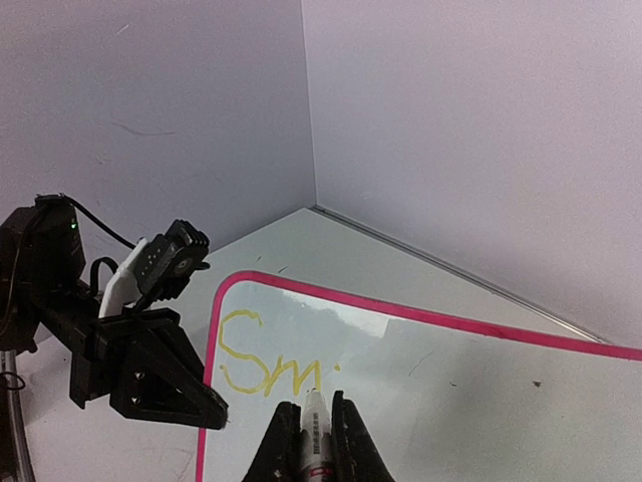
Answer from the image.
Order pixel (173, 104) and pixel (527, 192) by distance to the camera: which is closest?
Of pixel (173, 104) and pixel (527, 192), the lower depth value goes to pixel (527, 192).
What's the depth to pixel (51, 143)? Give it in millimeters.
Pixel (51, 143) sits 431 mm from the camera.
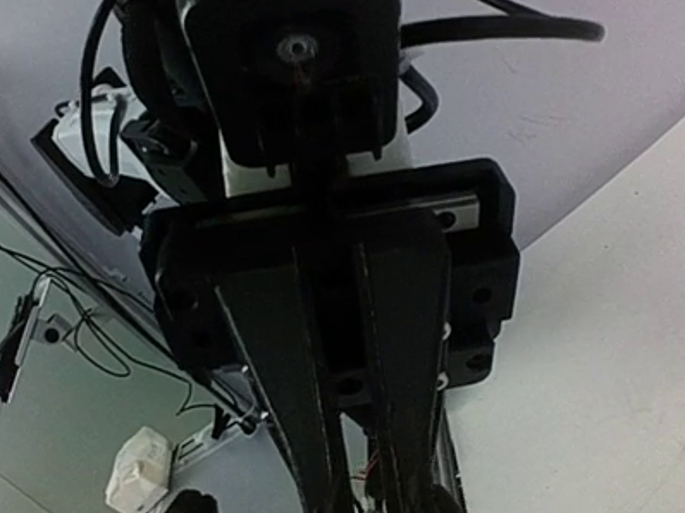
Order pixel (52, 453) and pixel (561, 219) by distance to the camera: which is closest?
Of pixel (52, 453) and pixel (561, 219), the lower depth value goes to pixel (561, 219).
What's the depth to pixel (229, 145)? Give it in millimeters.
Pixel (229, 145) sits 117 mm from the camera.
